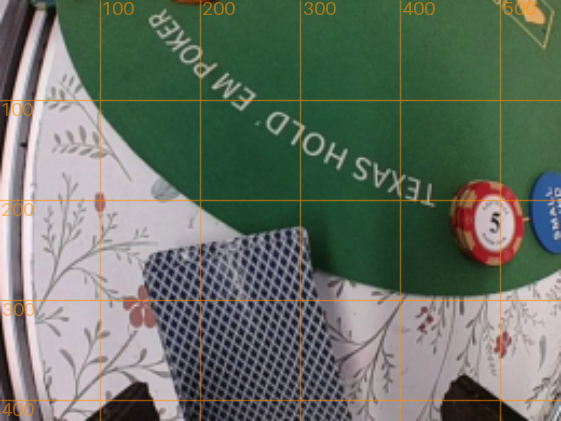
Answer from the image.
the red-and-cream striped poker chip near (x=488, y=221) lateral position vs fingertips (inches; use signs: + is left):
-3.5
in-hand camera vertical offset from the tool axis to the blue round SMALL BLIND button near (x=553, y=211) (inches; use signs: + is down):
-1.0
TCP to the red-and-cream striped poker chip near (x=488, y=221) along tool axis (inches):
2.7
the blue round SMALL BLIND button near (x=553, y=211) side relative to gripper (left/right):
right
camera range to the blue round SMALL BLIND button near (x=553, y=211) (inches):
6.5
